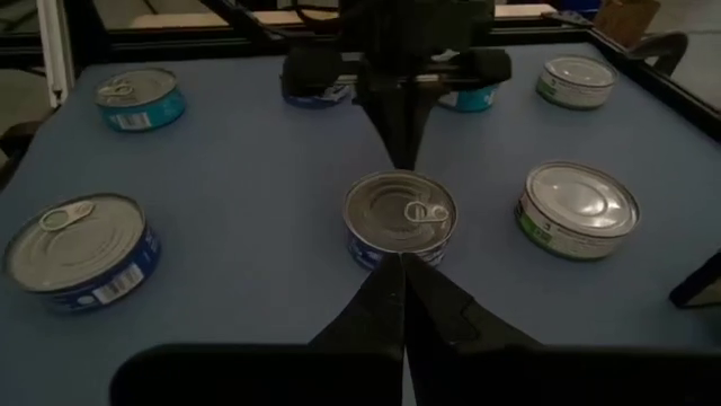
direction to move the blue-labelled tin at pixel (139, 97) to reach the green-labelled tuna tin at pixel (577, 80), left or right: right
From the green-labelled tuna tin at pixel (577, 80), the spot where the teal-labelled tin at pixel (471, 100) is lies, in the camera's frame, 13.0 centimeters left, 2.8 centimeters down and 1.0 centimeters back.
